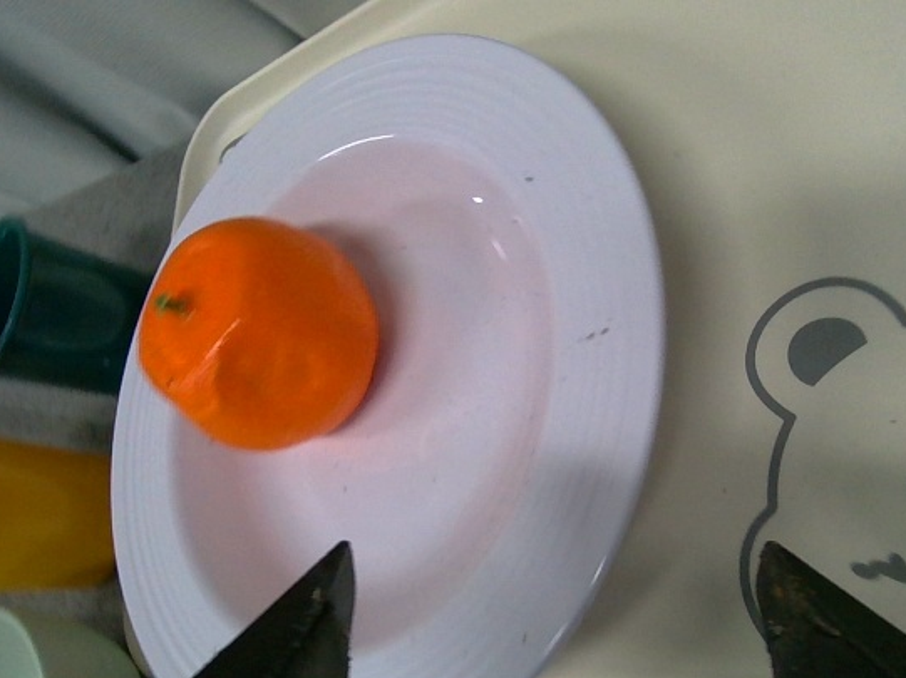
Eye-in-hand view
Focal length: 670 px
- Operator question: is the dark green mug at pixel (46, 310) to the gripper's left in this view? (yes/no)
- Yes.
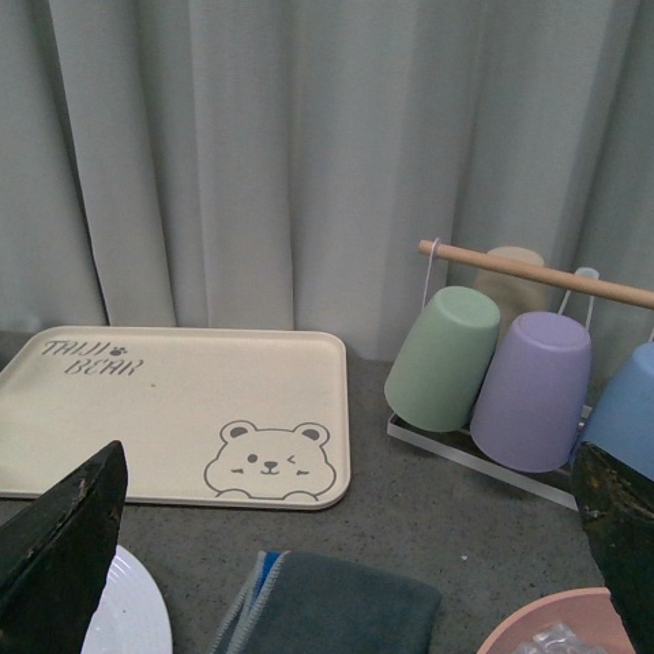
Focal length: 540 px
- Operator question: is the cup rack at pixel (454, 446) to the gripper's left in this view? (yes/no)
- No.
